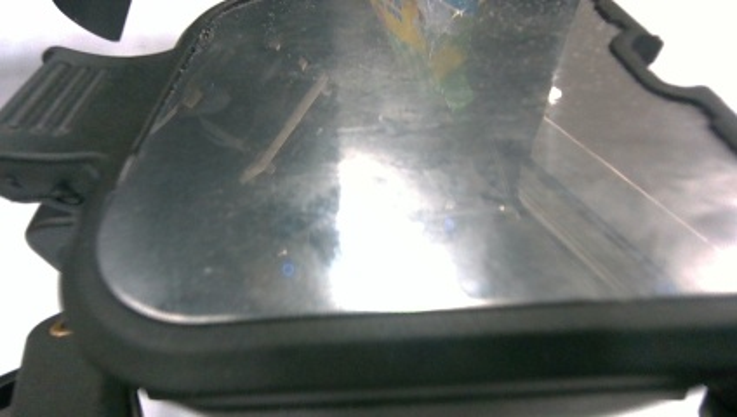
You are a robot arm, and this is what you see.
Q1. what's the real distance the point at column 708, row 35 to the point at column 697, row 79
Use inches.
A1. 2 inches

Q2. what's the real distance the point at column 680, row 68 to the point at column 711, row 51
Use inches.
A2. 1 inch

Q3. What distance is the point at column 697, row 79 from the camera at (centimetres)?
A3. 19 centimetres

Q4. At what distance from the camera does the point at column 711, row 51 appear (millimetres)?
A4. 208 millimetres

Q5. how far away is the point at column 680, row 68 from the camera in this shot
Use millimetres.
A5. 199 millimetres

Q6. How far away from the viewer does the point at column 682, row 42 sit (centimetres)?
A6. 22 centimetres

